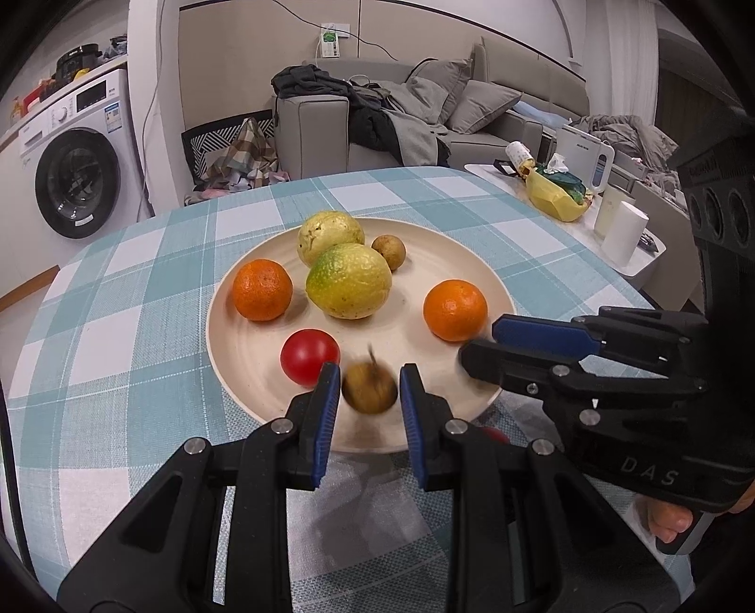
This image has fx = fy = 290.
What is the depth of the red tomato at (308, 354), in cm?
17.0
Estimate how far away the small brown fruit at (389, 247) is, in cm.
25.7
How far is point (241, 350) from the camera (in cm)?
18.7
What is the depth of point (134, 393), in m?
0.156
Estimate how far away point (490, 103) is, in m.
1.327
